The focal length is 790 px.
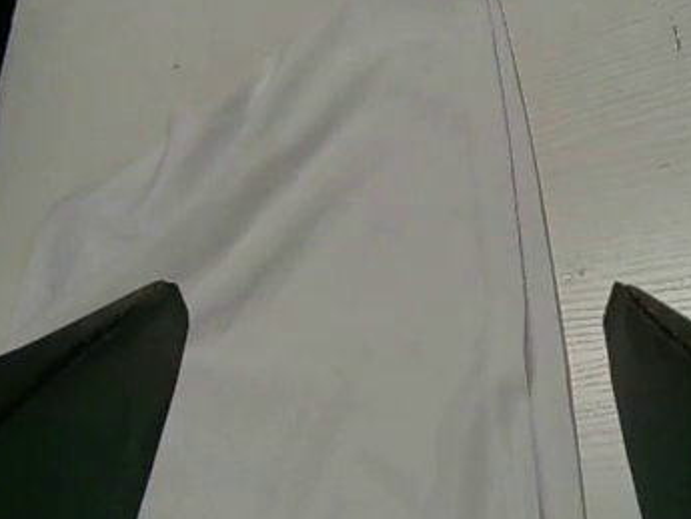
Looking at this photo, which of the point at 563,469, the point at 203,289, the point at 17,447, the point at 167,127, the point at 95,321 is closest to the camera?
the point at 17,447

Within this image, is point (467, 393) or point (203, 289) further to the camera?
point (203, 289)

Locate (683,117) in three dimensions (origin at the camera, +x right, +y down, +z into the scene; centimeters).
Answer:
(14.7, -6.1, 32.4)

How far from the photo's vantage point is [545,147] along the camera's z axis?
36.0cm

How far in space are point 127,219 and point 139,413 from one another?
405 mm

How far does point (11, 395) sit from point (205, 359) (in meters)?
0.356

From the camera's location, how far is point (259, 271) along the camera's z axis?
0.442m

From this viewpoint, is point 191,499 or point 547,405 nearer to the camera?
point 547,405

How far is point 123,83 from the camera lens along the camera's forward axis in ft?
1.874

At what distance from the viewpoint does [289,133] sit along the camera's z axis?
0.455 m

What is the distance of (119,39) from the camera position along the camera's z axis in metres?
0.590

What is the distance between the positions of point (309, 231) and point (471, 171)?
3.88 inches

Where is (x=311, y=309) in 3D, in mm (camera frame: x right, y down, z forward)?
(-17, 26, 413)

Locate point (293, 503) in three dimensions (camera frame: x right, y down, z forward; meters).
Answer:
(-0.024, 0.118, 0.389)

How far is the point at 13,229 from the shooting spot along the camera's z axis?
1.965 ft

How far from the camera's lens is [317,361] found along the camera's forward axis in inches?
15.87

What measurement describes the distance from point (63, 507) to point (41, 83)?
59.1cm

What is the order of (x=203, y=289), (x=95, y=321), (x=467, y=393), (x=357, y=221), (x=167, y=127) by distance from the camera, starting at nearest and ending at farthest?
1. (x=95, y=321)
2. (x=467, y=393)
3. (x=357, y=221)
4. (x=203, y=289)
5. (x=167, y=127)

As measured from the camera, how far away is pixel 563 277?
339mm

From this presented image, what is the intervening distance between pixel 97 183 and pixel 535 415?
35.4 centimetres

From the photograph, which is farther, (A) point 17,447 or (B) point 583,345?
(B) point 583,345

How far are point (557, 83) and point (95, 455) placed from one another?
305mm

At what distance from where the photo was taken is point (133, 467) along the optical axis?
0.131 meters
